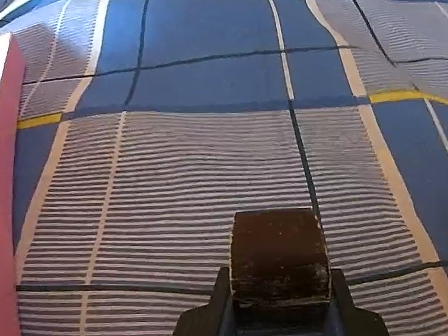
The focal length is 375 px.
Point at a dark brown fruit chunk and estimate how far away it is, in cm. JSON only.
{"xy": [279, 265], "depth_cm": 10.0}
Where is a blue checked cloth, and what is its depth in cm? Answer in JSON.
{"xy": [221, 49], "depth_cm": 23.4}
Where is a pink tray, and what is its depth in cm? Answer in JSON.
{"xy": [2, 153], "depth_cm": 14.9}
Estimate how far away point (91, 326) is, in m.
0.116
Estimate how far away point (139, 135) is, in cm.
18.3
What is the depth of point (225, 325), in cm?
8.9
